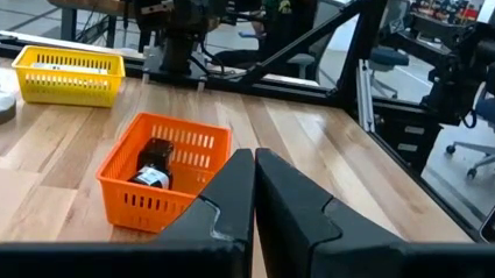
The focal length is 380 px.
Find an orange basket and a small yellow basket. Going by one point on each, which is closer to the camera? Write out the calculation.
Orange basket: pixel (142, 206), depth: about 33.6 cm
Small yellow basket: pixel (66, 77), depth: about 54.8 cm
Comparison: 33.6 < 54.8
Answer: orange basket
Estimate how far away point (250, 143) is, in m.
0.577
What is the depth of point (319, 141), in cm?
63.7
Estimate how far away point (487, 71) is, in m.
0.756
